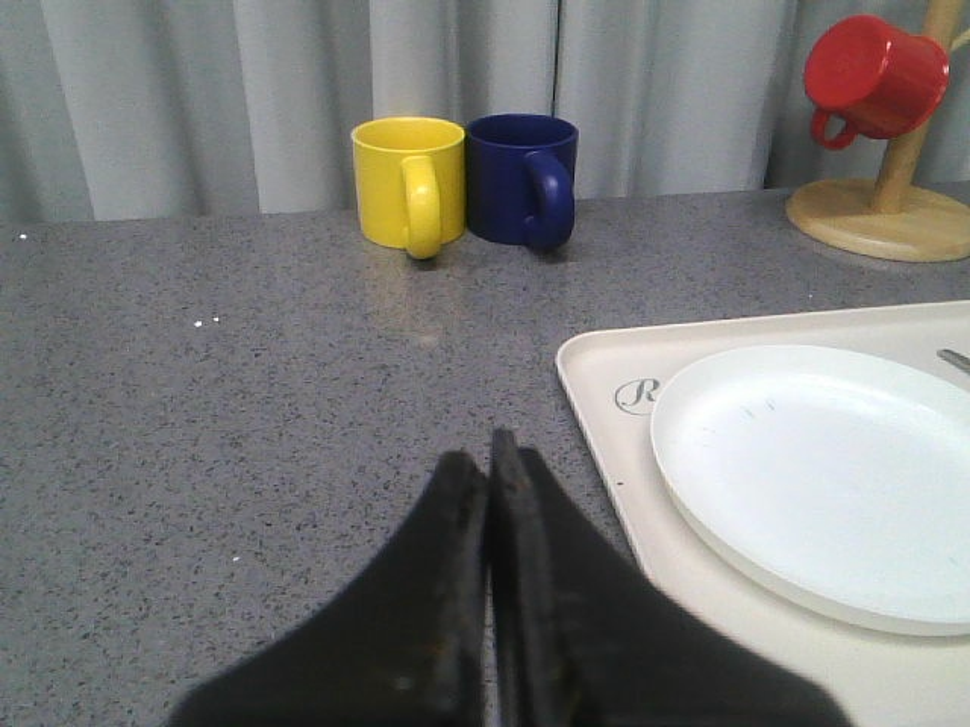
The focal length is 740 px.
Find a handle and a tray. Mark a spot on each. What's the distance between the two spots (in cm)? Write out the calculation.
Handle: at (547, 227), depth ~ 54.8 cm
Tray: at (890, 680), depth ~ 27.5 cm
Gap across the image ~ 22.9 cm
Depth gap = 54.8 - 27.5 = 27.3 cm
Total distance = sqrt(gap across the image**2 + depth gap**2) = sqrt(22.9**2 + 27.3**2) = 35.6 cm
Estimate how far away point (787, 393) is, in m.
0.417
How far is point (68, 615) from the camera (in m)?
0.298
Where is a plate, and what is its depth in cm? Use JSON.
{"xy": [813, 461], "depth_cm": 37.2}
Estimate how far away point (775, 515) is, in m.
0.341
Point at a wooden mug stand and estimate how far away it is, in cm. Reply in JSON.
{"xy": [884, 218], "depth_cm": 60.6}
